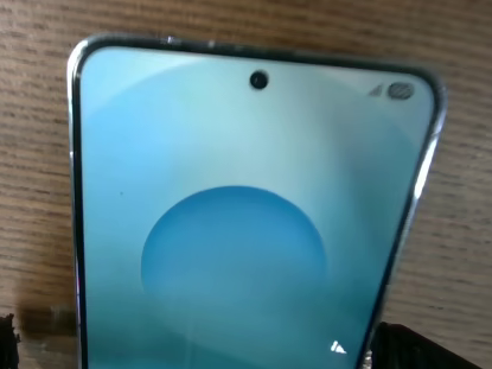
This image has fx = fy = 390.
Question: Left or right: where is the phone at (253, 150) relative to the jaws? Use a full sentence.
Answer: The side of the gripper that the phone at (253, 150) is on is the right.

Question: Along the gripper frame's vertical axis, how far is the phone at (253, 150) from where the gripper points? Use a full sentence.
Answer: On the wrist cam picture, the phone at (253, 150) is away from where the fingers aim, vertically, by 1.9 inches up.

